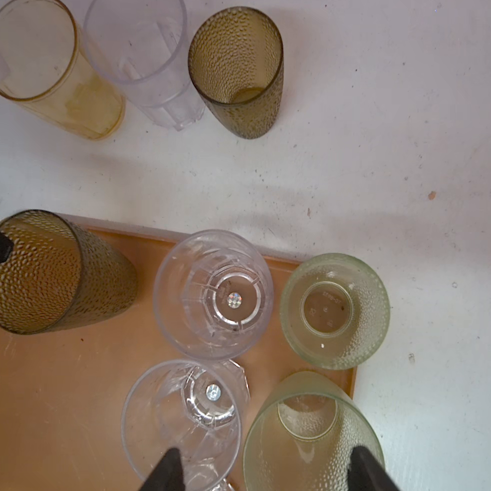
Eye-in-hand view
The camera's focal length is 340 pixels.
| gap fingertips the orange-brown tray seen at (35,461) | 13.5in |
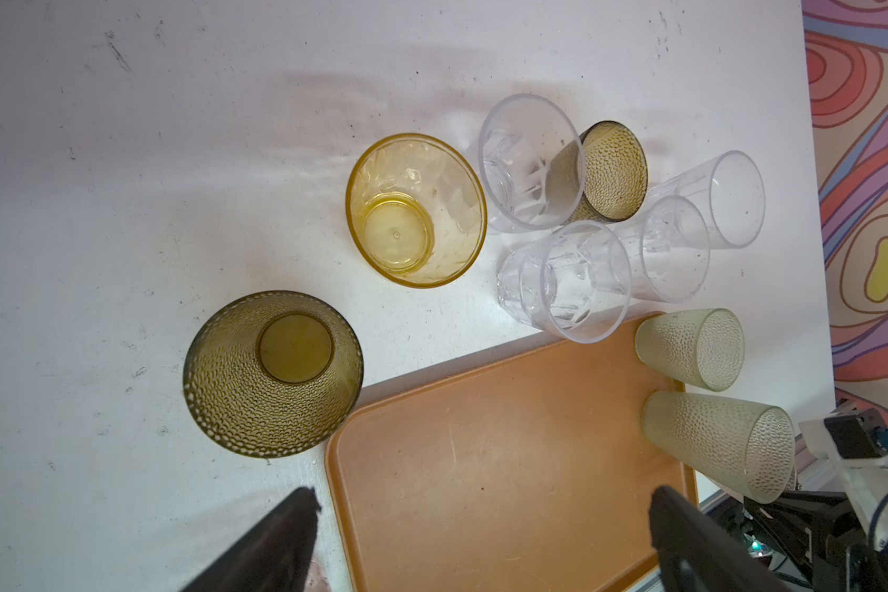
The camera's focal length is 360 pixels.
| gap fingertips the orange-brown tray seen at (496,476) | 9.8in |
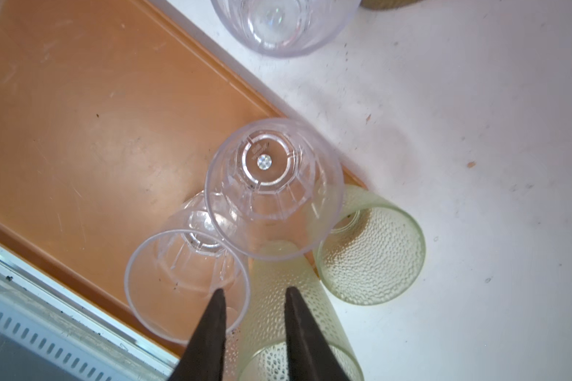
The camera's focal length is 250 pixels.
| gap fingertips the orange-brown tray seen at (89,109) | 8.7in |
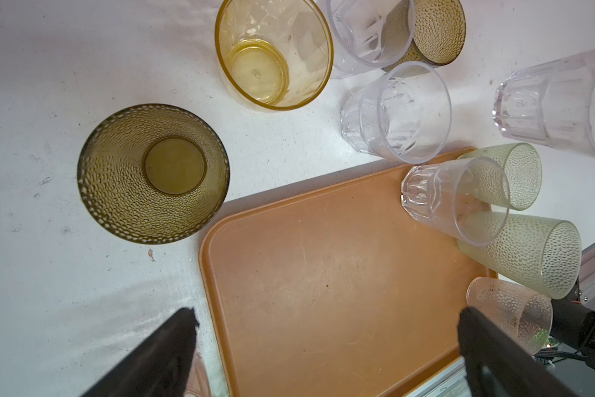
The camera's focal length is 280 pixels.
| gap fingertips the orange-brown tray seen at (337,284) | 9.3in |
